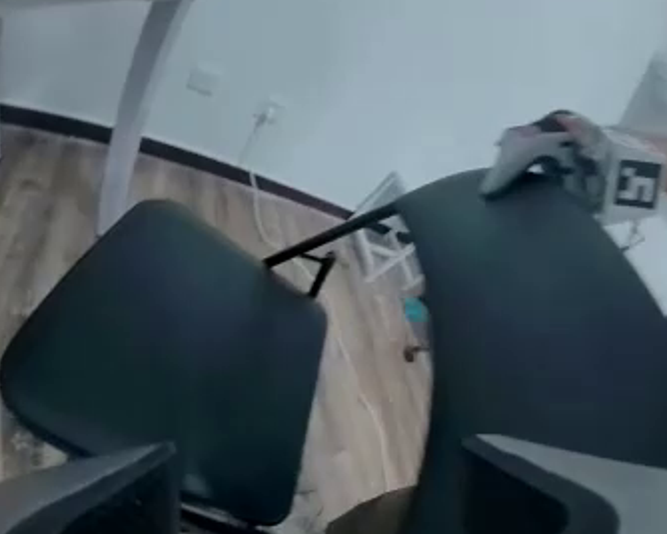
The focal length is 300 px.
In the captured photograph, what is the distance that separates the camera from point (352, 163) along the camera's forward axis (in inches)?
55.75

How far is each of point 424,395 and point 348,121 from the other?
4.299 ft

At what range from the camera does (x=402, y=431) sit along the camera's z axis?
1.16 metres

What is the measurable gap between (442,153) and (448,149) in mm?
37

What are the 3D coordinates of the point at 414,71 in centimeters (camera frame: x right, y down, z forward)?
(31.9, -77.5, 108.3)

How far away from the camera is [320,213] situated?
1.63 m

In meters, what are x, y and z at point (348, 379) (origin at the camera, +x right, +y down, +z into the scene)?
(0.061, 0.436, 1.123)

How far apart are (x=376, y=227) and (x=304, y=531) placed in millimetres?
1613

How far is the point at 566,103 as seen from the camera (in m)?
1.33

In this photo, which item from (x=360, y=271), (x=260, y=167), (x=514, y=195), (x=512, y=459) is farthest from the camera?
(x=360, y=271)

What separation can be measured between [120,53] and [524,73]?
62.55 inches

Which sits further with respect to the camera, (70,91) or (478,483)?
(70,91)

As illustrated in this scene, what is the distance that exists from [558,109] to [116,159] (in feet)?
6.48

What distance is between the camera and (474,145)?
1.50 metres

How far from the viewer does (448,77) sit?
1.13m

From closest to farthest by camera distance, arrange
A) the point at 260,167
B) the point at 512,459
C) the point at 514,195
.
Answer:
1. the point at 512,459
2. the point at 514,195
3. the point at 260,167

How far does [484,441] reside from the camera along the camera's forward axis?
7.0 cm

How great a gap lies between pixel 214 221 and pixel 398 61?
92.5 centimetres

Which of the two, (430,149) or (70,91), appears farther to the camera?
(430,149)

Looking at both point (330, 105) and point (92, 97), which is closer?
point (92, 97)

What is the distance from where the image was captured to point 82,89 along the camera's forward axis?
75.4 centimetres

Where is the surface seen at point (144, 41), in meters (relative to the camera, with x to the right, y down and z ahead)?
(-0.329, -0.416, 0.426)

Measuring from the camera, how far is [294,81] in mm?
1014
